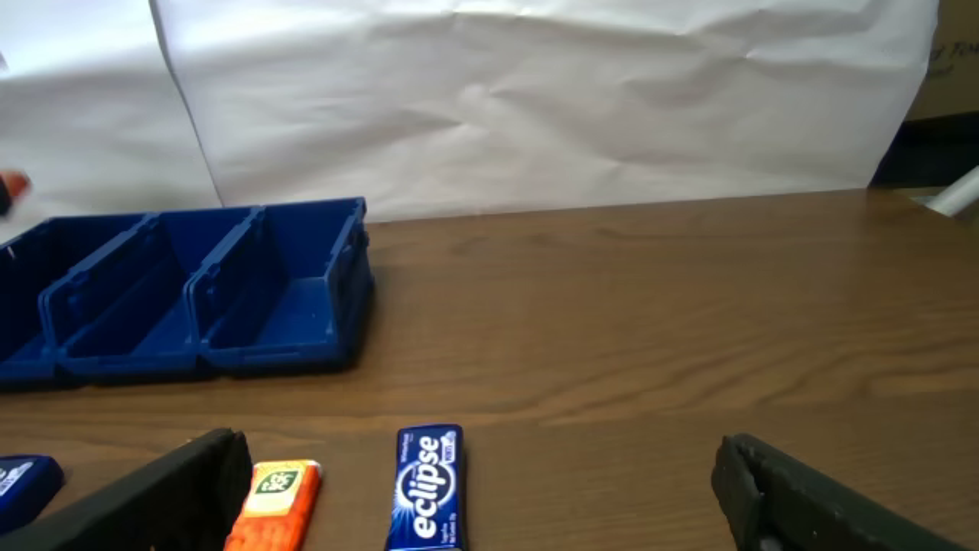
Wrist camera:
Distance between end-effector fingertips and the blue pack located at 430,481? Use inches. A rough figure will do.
I estimate 7 inches.

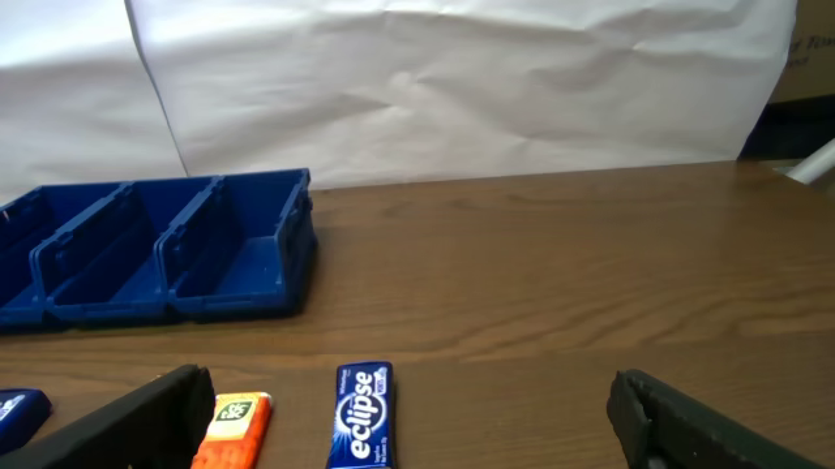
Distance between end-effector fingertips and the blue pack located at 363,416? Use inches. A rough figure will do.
I estimate 7 inches.

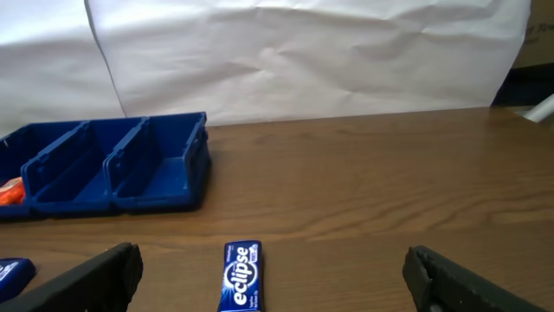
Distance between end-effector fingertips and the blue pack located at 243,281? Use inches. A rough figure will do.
I estimate 7 inches.

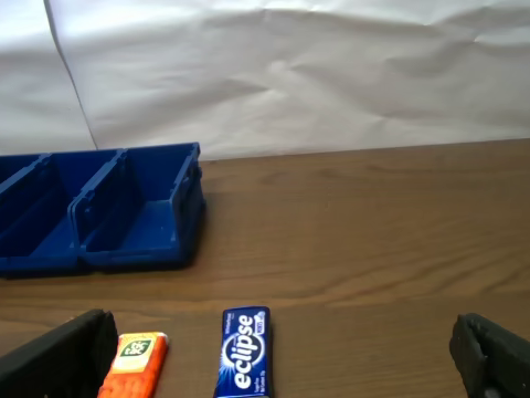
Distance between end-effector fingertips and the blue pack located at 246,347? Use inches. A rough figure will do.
I estimate 7 inches.

